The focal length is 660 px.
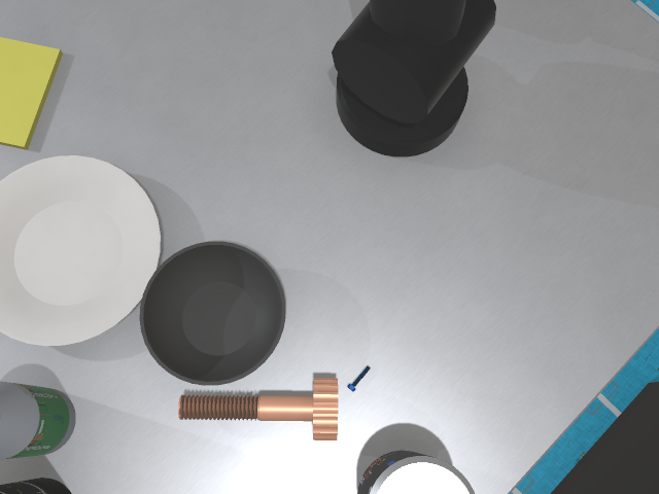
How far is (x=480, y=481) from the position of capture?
536 mm

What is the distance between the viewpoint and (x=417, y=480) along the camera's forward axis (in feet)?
1.413

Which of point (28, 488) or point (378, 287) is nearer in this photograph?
point (28, 488)

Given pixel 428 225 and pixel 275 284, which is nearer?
pixel 275 284

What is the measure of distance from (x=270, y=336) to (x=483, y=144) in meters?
0.263

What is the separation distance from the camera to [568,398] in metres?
0.554

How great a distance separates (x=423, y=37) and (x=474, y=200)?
7.11 inches

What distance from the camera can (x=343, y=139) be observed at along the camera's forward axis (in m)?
0.612

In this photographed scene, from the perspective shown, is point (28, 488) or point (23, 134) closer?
point (28, 488)

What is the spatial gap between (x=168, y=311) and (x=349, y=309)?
6.02 inches

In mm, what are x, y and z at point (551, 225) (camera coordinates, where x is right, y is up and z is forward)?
(198, 19, 593)

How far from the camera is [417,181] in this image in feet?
1.975

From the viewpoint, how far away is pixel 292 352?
1.838 ft

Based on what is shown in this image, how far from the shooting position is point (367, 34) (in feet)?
1.570

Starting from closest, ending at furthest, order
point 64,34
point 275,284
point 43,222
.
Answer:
point 275,284
point 43,222
point 64,34

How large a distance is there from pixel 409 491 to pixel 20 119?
0.465 m

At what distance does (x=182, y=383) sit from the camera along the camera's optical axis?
0.552m

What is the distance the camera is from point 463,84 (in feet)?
1.934

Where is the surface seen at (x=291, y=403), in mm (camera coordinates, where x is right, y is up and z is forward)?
(-29, -122, 517)

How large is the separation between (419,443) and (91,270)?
12.35 inches

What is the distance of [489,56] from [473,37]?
0.473 ft

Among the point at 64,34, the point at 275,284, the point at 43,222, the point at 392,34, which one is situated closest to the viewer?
the point at 392,34

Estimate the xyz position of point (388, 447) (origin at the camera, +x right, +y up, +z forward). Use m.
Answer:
(0.048, -0.163, 0.541)
